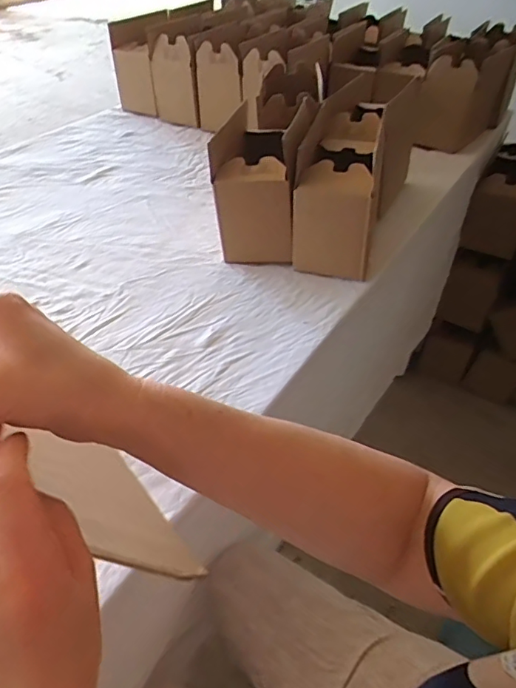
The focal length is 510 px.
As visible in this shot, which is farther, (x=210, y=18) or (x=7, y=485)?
(x=210, y=18)

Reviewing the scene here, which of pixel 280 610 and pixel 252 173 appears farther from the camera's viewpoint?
pixel 252 173

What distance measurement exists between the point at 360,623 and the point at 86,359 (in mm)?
485

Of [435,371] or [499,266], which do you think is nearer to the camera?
[499,266]

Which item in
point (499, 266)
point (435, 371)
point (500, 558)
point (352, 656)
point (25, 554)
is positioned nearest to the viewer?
point (25, 554)

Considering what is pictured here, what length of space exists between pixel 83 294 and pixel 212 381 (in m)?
0.263

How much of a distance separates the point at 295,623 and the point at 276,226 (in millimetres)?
523

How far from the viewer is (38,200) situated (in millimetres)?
933

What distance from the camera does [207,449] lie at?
0.955 feet

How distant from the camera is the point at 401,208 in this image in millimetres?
989

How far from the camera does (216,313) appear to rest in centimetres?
69.9

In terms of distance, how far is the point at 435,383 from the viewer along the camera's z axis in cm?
152.0

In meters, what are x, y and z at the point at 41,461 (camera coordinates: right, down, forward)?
(-0.141, 0.076, 0.332)

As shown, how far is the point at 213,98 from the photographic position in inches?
46.17

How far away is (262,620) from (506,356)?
1.068 m

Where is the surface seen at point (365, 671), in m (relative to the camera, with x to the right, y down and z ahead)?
(0.112, 0.341, 0.532)

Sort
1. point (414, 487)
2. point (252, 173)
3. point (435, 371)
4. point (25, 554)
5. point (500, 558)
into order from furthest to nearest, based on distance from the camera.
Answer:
point (435, 371), point (252, 173), point (414, 487), point (500, 558), point (25, 554)

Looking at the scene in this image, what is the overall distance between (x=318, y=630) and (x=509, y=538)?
14.67 inches

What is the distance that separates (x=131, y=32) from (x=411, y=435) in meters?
1.267

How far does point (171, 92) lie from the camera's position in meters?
1.218

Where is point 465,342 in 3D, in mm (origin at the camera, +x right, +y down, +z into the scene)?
(584, -3, 1436)

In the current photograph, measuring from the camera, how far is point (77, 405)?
260mm

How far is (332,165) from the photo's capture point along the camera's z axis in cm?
69.2
